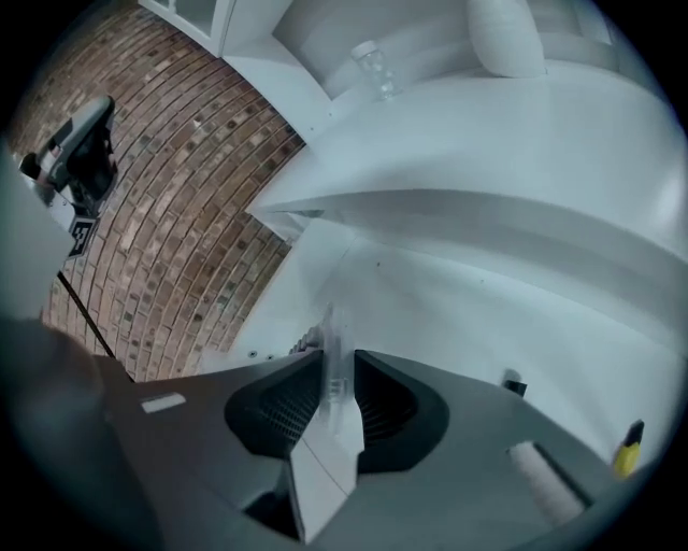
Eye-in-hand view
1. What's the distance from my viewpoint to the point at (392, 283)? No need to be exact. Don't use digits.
nineteen centimetres
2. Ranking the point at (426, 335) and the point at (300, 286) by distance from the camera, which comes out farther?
the point at (300, 286)
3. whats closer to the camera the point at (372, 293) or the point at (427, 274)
the point at (427, 274)
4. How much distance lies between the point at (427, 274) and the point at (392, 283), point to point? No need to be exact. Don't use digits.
four centimetres
